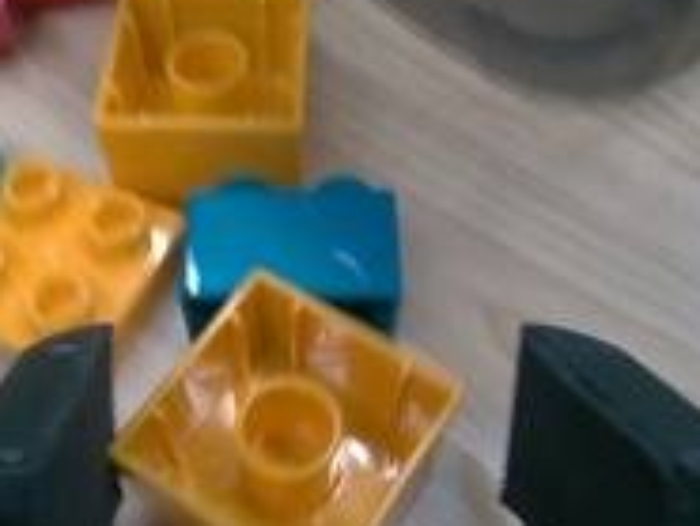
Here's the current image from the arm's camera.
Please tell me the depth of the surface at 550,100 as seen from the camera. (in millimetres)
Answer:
159 millimetres
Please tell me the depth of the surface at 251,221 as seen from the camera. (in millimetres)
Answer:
123 millimetres
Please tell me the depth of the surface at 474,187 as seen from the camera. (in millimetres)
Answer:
147 millimetres
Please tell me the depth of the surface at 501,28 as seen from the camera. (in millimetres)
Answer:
149 millimetres
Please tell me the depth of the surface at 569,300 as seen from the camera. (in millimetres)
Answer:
135 millimetres
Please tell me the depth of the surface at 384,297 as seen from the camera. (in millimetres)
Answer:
117 millimetres
